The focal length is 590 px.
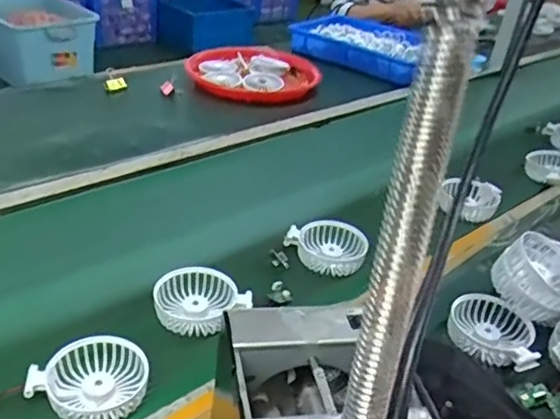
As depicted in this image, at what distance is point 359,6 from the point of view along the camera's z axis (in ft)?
4.909

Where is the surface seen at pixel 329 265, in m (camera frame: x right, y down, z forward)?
(0.060, 0.069, 0.716)

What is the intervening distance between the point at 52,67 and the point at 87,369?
6.829 feet

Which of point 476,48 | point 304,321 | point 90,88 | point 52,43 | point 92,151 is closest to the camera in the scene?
point 304,321

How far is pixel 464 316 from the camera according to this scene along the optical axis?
0.645 metres

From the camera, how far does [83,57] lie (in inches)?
93.77

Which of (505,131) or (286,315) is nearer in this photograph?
(286,315)

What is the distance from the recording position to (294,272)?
2.321 feet

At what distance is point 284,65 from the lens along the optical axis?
1198mm

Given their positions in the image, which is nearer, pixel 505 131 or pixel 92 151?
pixel 92 151

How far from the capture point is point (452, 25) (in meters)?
1.460

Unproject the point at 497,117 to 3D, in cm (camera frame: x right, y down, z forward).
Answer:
(48.4, -20.5, 132.3)

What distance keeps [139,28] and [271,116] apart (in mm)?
1850

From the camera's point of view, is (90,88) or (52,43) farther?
(52,43)

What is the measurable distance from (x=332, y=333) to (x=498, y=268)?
11.53 inches

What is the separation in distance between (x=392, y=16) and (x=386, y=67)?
32.3 centimetres

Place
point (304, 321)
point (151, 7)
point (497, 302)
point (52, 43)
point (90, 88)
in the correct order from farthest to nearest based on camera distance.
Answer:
point (151, 7) > point (52, 43) > point (90, 88) > point (497, 302) > point (304, 321)

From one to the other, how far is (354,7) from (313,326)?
125.8cm

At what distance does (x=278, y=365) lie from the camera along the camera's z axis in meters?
0.424

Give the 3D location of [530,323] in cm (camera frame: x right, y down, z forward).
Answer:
(26.8, 12.2, 62.8)

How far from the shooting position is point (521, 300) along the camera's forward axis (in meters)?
0.621

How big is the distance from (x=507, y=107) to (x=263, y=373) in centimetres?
109.0

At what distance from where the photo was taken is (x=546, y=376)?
24.46 inches
